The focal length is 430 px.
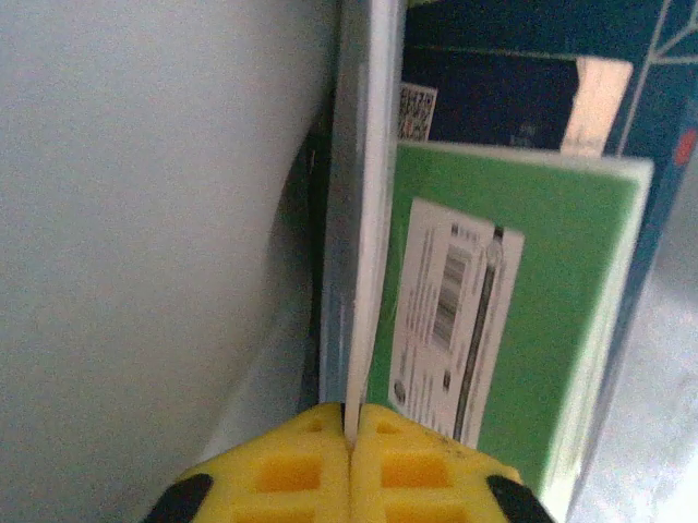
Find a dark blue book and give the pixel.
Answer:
[480,104]

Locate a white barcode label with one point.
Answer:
(447, 316)

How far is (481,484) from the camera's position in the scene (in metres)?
0.060

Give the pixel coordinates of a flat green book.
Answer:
[545,272]

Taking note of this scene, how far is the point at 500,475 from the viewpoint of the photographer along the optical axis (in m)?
0.063

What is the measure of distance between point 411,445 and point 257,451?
0.084ft

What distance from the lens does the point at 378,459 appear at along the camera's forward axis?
0.068 m

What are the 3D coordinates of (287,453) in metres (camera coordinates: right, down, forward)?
(-0.010, 0.031, 0.070)

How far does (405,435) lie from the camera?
0.248 ft

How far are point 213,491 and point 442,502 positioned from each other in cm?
3.2

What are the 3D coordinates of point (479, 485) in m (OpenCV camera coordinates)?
(0.018, 0.031, 0.060)

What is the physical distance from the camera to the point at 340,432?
0.253ft

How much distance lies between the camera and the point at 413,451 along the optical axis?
70mm

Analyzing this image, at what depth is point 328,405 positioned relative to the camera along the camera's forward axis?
8.7 centimetres

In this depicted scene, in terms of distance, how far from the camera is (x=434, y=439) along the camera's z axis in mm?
73
